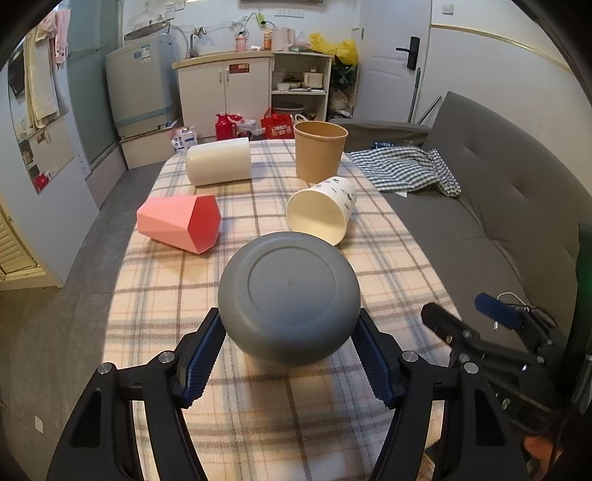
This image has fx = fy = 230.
[INFO] the plaid tablecloth at pixel x=259, y=407 rearward offset from the grey cup at pixel x=289, y=292: 5.1 cm
[INFO] the cream cup at pixel x=218, y=161 depth value: 31.2 cm
[INFO] the point at x=373, y=174 z-depth: 77.3 cm
[INFO] the point at x=430, y=380 depth estimate: 5.9 cm
[INFO] depth gap the brown paper cup at pixel x=319, y=150 vs the white patterned paper cup at pixel x=322, y=211: 7.4 cm
